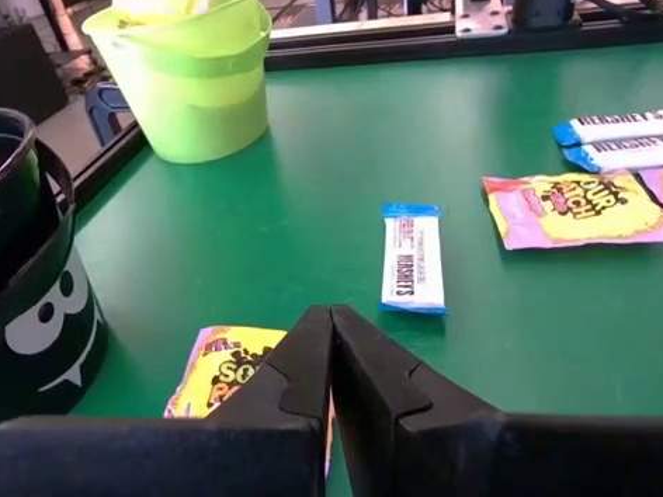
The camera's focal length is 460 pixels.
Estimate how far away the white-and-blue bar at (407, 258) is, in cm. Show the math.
True span ≈ 2.9 cm
Endpoints: (384, 258), (440, 258)
Span in the image = 440 - 384 = 56 px
Depth = focal length * true span / span in the image = 460 * 2.9 / 56 = 23.8 cm
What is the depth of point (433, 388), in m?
0.065
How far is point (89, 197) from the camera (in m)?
0.372
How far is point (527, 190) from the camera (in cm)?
27.3
